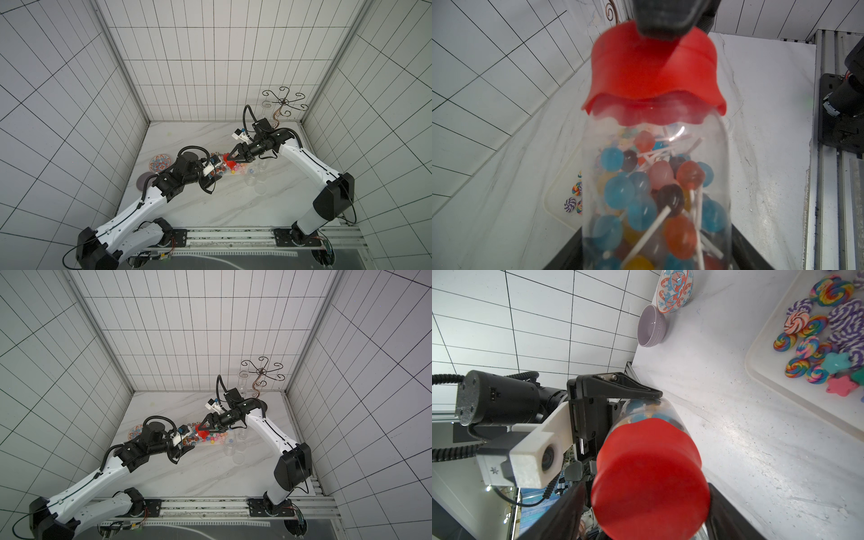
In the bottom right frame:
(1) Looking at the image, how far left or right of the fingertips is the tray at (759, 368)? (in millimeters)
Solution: Roughly 200 mm to the right for the tray at (759, 368).
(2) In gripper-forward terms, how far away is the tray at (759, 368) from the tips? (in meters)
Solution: 0.197 m more.
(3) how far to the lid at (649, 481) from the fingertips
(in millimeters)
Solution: 27 mm in a straight line.
